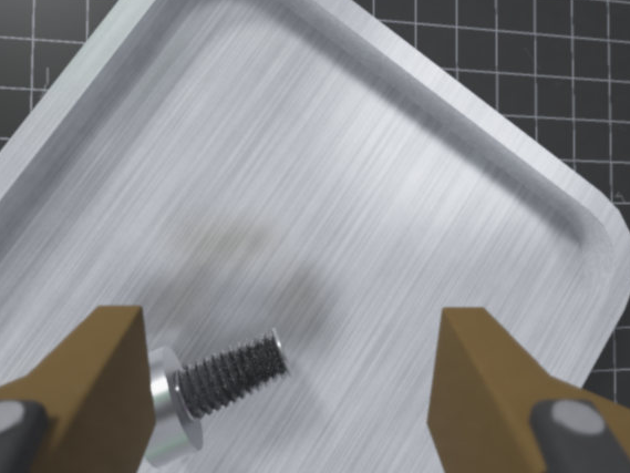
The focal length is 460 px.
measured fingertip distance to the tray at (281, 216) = 3 in
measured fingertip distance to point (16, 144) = 4 in
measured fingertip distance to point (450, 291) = 4 in
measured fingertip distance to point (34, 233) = 4 in
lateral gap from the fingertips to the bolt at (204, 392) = 1 in to the left
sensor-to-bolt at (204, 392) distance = 5 in
